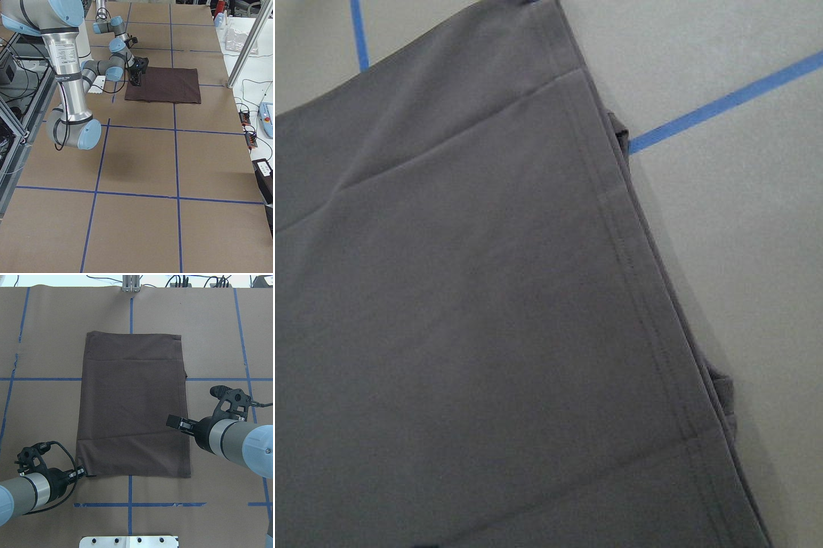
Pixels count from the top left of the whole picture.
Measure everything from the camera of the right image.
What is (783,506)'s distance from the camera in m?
0.254

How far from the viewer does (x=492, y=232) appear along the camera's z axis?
1.183 feet

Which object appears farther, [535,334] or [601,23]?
[601,23]

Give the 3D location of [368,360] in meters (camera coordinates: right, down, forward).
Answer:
(-0.127, 0.060, 0.369)

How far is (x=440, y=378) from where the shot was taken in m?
0.343

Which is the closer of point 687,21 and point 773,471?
point 773,471

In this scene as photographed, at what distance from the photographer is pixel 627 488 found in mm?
281

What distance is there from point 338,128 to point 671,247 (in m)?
0.311

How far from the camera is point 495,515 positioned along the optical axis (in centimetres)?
30.3

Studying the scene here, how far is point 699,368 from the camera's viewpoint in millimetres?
284

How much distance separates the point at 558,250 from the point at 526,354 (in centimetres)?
6.9

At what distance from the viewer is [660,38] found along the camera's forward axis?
358 millimetres

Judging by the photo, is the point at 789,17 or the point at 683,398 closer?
the point at 683,398

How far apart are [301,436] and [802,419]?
32.3 cm

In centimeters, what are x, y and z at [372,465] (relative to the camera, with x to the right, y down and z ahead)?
(-11.5, 12.5, 34.4)

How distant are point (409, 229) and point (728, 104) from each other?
23.5cm

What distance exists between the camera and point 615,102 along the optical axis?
1.171ft
